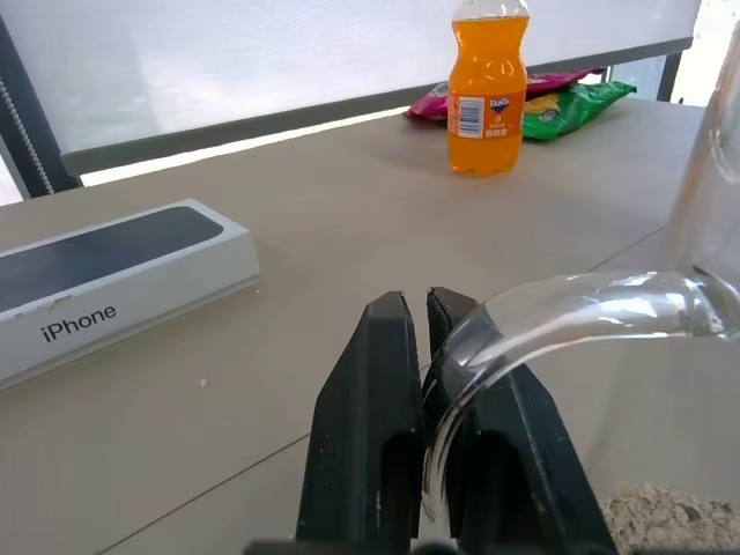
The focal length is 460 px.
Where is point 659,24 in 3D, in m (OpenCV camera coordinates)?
(0.676, -0.600, 1.043)

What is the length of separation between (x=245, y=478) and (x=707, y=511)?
0.433 ft

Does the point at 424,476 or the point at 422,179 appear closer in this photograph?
the point at 424,476

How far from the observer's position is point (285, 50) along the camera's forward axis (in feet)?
2.065

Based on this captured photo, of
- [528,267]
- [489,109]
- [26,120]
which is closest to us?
[528,267]

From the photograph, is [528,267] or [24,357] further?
[528,267]

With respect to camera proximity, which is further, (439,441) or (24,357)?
(24,357)

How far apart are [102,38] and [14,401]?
497 millimetres

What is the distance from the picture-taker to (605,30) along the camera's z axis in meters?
0.952

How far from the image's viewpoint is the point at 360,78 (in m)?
0.705

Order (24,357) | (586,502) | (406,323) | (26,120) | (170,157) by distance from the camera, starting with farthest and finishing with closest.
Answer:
(170,157) → (26,120) → (24,357) → (406,323) → (586,502)

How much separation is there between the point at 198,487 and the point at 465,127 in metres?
0.317

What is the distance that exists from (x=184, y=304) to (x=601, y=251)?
22.6 cm

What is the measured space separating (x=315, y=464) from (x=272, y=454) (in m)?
0.098

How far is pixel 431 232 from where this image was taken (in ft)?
0.955

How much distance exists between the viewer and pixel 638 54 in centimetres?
103.5

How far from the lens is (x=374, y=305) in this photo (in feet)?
0.289

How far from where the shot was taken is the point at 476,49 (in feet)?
1.096

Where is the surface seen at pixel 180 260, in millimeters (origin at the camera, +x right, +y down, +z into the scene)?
(-92, -10, 221)

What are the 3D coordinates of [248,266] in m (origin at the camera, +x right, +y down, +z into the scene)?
(-0.065, -0.008, 0.245)

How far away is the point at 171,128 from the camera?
1.939 ft

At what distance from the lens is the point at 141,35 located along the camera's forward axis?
53.5cm

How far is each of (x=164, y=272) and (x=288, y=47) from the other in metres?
0.525
